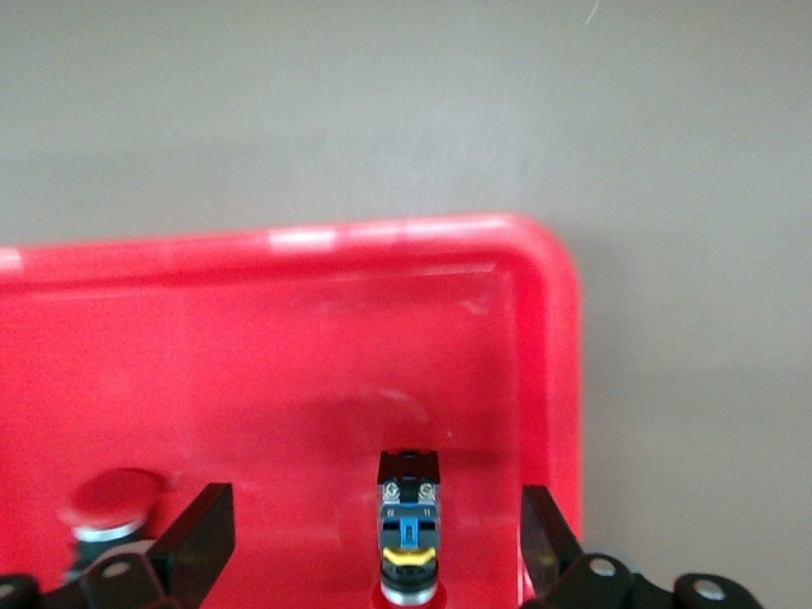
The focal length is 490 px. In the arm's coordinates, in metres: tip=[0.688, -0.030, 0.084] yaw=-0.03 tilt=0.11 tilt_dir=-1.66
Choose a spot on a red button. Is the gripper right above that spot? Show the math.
Red button: pixel (409, 520)
Spot straight below the gripper: (391, 394)
Error right in the image: about 0.009 m
Error up in the image: about -0.046 m
Image right, in the arm's axes = (cos(yaw), sin(yaw)) = (cos(-0.03), sin(-0.03)) = (1.000, -0.030)
Image up, in the arm's axes = (-sin(yaw), cos(yaw)) = (0.030, 1.000)
Move = error right * image right + error up * image up = 0.009 * (1.000, -0.030) + (-0.046) * (0.030, 1.000) = (0.008, -0.046) m
Target = tip + move = (0.688, -0.030) + (0.008, -0.046) = (0.696, -0.076) m
Length of the move = sqrt(0.008^2 + (-0.046)^2) = 0.047 m
Lined up (within 0.02 m)? 0.047 >= 0.02, so no
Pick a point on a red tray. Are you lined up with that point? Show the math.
Red tray: pixel (317, 267)
Spot straight below the gripper: (391, 394)
Error right in the image: about -0.033 m
Error up in the image: about 0.068 m
Image right, in the arm's axes = (cos(yaw), sin(yaw)) = (cos(-0.03), sin(-0.03)) = (1.000, -0.030)
Image up, in the arm's axes = (-sin(yaw), cos(yaw)) = (0.030, 1.000)
Move = error right * image right + error up * image up = -0.033 * (1.000, -0.030) + 0.068 * (0.030, 1.000) = (-0.031, 0.069) m
Target = tip + move = (0.688, -0.030) + (-0.031, 0.069) = (0.657, 0.039) m
Length of the move = sqrt((-0.031)^2 + 0.069^2) = 0.076 m
Lined up (within 0.02 m)? 0.076 >= 0.02, so no
